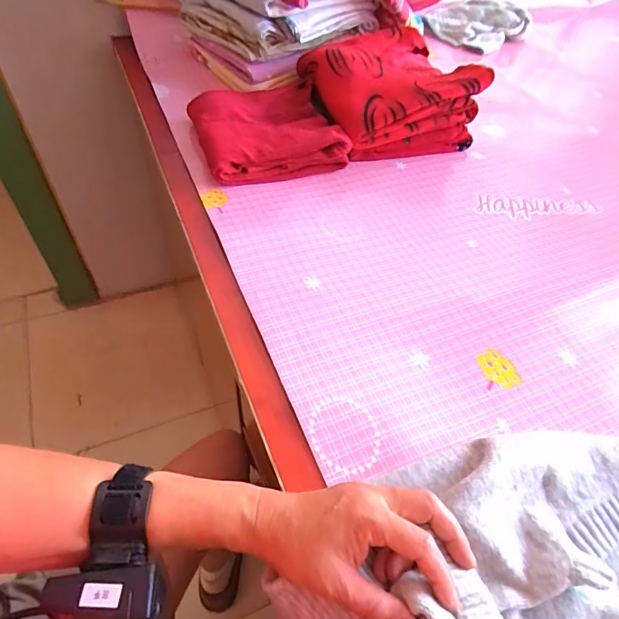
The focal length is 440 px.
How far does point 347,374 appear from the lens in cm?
43.9

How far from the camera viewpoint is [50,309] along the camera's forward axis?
146.1 centimetres

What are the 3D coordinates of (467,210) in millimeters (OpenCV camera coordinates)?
(226, -142, 628)

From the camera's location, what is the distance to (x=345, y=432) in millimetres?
398

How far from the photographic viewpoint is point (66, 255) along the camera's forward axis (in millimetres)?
1443

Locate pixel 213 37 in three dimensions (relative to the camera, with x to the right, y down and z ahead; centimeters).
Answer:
(-17.5, -49.5, 81.2)

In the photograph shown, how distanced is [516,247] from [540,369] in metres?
0.193

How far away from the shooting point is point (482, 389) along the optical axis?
44.0 centimetres

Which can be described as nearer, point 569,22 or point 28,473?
point 28,473

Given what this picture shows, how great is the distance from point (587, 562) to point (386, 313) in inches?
11.01

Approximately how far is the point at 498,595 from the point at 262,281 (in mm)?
366

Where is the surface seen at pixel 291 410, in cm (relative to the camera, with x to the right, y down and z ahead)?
(-1.7, 9.4, 40.9)

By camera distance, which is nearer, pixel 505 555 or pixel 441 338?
pixel 505 555

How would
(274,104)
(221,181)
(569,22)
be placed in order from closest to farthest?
(221,181)
(274,104)
(569,22)

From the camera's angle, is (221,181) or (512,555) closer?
(512,555)

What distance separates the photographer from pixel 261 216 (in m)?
0.595

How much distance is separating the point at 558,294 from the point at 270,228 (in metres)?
0.368

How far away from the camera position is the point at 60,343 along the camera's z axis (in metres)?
1.457

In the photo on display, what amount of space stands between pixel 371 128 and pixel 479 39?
615mm

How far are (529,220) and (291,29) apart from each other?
19.09 inches

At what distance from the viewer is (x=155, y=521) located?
0.292 m

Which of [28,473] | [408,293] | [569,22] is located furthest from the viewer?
[569,22]

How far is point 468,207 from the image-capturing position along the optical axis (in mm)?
630
